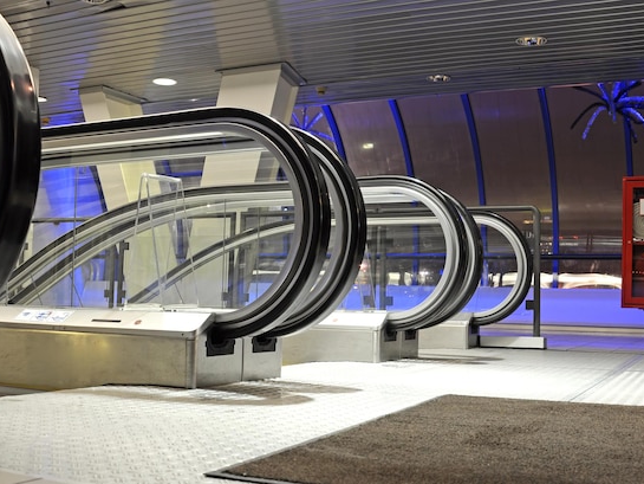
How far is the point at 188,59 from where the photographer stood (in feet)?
34.8

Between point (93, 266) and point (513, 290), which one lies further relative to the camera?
point (513, 290)

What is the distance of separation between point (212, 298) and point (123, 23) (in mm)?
5295

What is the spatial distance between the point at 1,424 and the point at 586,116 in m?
17.1

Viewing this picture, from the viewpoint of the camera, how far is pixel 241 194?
199 inches

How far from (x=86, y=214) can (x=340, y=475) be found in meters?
3.55

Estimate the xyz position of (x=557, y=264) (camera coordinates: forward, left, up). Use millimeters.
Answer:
(17902, -5225, -499)

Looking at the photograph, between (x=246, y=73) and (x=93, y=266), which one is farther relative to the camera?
(x=246, y=73)

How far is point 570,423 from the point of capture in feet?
10.8

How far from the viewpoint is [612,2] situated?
26.1ft

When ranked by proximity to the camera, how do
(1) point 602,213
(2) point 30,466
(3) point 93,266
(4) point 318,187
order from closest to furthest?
(2) point 30,466, (4) point 318,187, (3) point 93,266, (1) point 602,213

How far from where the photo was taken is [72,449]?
2646 mm

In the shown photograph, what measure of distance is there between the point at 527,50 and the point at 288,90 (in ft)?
10.9

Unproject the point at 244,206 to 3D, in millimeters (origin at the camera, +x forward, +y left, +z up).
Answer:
(5102, 489, 223)

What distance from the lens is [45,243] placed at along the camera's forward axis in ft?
17.9

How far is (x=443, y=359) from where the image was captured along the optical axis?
7.00 m

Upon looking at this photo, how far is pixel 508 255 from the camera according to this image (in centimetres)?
915

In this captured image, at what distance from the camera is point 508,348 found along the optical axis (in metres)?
8.56

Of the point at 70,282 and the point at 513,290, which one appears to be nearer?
the point at 70,282

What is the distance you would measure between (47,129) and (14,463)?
3366 mm

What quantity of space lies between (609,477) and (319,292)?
3.12m

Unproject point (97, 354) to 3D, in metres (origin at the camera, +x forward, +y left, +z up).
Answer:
(4.70, 1.29, -0.65)

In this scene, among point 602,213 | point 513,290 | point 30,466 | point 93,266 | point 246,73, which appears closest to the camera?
point 30,466
